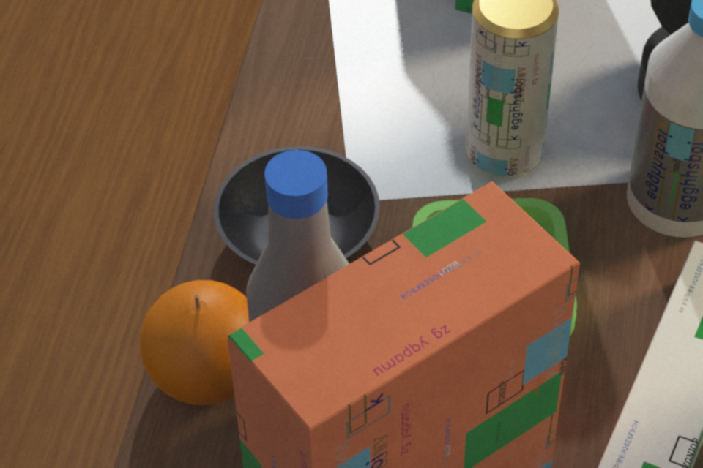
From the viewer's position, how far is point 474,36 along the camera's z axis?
3.406ft

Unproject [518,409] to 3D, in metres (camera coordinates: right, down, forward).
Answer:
(0.087, 0.092, 0.877)

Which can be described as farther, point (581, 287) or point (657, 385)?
point (581, 287)

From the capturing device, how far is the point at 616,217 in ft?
3.588

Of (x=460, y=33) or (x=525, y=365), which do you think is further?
(x=460, y=33)

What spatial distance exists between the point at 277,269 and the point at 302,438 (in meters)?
0.111

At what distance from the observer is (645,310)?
1.044 metres

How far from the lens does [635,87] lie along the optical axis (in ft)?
3.838

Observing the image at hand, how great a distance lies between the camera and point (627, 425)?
94.4cm

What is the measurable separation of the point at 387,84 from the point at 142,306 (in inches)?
37.54

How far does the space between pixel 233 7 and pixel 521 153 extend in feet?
4.506

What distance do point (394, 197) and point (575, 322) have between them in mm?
152

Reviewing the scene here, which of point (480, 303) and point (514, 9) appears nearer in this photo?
point (480, 303)

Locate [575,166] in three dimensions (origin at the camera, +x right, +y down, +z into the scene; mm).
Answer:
(150, -45, 1123)

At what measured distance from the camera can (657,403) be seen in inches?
37.56

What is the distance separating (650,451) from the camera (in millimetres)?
933

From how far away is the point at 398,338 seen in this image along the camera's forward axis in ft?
2.575
